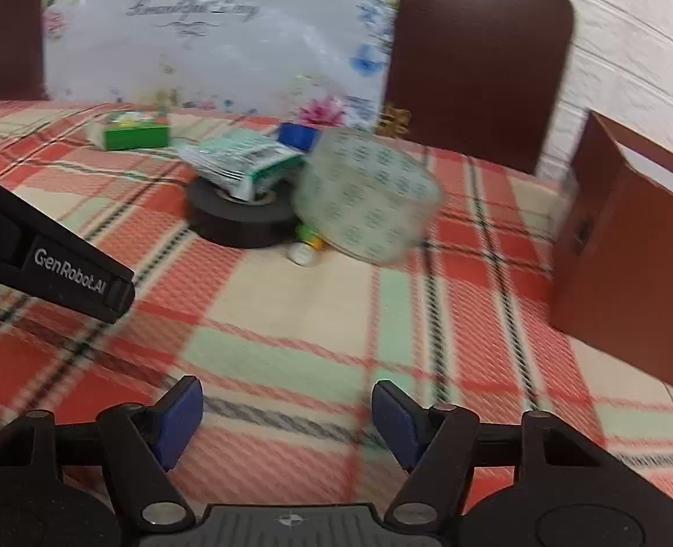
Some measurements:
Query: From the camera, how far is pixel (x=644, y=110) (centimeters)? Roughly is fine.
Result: Approx. 41 centimeters
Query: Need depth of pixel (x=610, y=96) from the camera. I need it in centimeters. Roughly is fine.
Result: Approx. 41 centimeters
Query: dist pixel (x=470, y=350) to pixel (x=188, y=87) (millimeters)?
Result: Approx. 435 millimeters
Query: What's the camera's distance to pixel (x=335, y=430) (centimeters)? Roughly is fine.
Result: Approx. 14 centimeters
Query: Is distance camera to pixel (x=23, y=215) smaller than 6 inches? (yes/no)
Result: Yes
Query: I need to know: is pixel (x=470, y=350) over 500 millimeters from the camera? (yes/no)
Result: No
